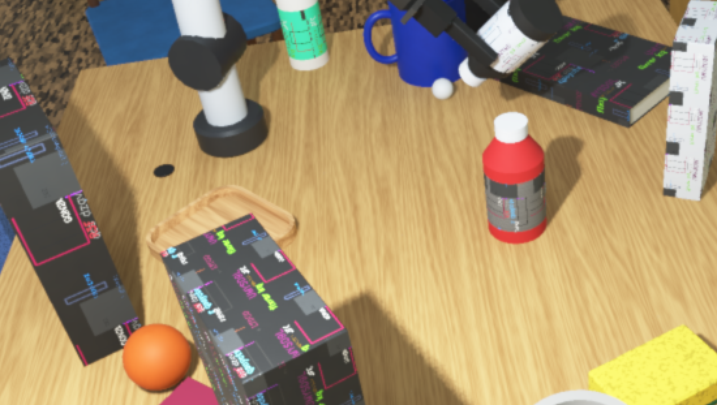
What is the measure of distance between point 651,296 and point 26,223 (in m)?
0.527

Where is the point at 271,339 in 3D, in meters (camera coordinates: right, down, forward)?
(-0.048, 0.076, 0.521)

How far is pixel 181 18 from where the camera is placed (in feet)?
3.300

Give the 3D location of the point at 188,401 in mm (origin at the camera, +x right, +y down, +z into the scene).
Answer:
(-137, 161, 757)

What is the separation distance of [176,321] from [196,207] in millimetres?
164

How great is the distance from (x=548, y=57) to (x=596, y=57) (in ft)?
0.188

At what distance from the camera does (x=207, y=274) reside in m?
0.575

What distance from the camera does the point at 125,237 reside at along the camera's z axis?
0.999 metres

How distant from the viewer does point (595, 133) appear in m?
1.017

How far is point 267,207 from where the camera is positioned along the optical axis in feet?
3.227

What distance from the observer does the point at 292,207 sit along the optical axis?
99.5 cm

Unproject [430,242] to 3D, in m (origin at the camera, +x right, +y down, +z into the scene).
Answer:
(0.071, 0.040, 0.913)

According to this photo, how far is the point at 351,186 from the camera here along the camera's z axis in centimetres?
100.8

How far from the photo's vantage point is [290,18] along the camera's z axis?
1188 millimetres

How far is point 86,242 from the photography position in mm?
792
